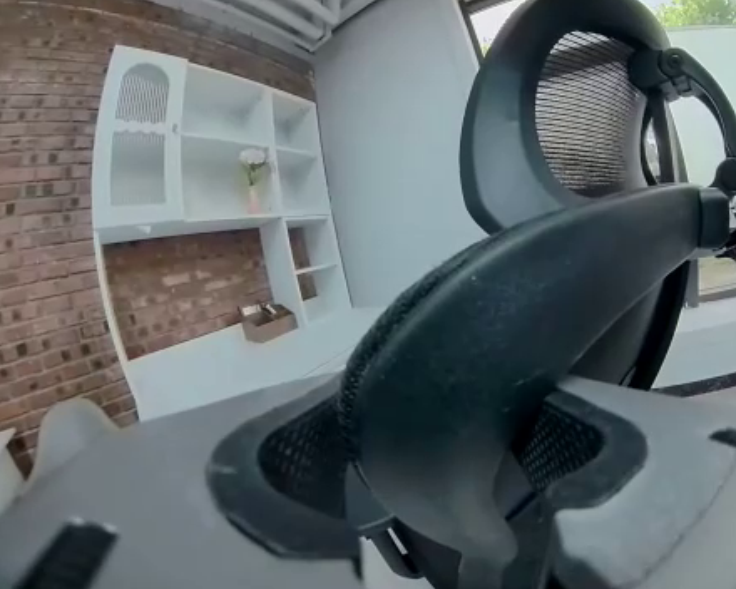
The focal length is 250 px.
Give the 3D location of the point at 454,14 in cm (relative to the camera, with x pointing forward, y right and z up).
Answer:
(83.0, 38.7, 154.9)

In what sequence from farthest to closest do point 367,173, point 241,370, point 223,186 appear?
point 367,173, point 223,186, point 241,370

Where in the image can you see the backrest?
[506, 128]

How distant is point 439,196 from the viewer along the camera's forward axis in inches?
48.76

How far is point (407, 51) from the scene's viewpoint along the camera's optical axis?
107.0 cm

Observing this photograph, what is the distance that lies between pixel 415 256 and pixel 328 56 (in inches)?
65.25

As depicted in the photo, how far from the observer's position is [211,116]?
100.2 cm

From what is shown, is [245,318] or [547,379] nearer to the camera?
[547,379]

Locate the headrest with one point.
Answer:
(594, 106)

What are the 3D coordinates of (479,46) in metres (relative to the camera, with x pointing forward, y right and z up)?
(0.995, 0.609, 1.527)

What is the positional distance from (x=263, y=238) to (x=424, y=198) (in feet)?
2.852

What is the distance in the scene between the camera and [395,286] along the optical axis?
1.592 metres

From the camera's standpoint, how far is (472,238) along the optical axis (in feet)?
3.902

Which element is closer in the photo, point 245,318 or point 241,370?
point 241,370

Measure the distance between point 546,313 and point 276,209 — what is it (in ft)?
3.914

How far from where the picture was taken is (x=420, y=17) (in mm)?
945

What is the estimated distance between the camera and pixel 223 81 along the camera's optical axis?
85.5cm

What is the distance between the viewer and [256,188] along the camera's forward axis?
3.457 ft

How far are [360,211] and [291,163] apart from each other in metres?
0.524
